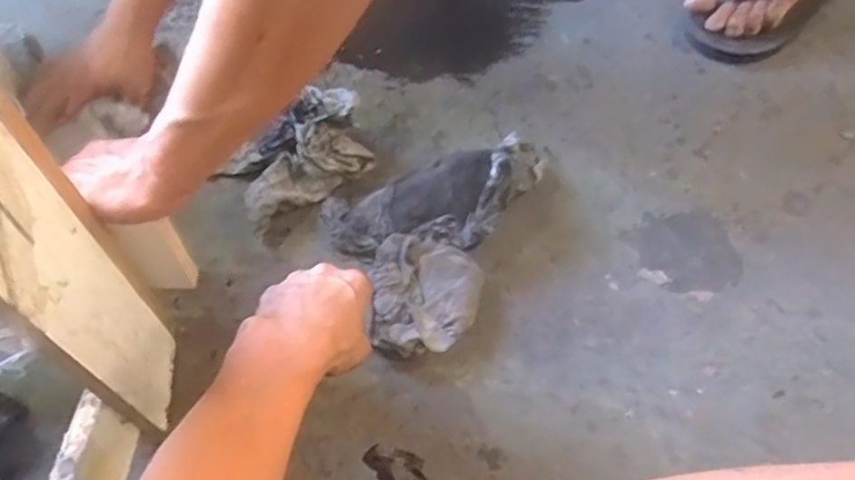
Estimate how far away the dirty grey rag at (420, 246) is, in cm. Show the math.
Opposite edges: (331, 243), (545, 163)
Physical size ≈ 23.0 cm
Size in pixels = √((545 - 331)² + (243 - 163)²) = 228 px
Focal length ≈ 650 px
Depth = focal length · physical size / size in pixels = 650 · 23.0 / 228 = 65.6 cm
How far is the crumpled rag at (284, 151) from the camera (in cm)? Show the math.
Opposite edges: (222, 178), (342, 87)
Physical size ≈ 16.1 cm
Size in pixels = √((342 - 222)² + (178 - 87)²) = 151 px
Depth = focal length · physical size / size in pixels = 650 · 16.1 / 151 = 69.3 cm
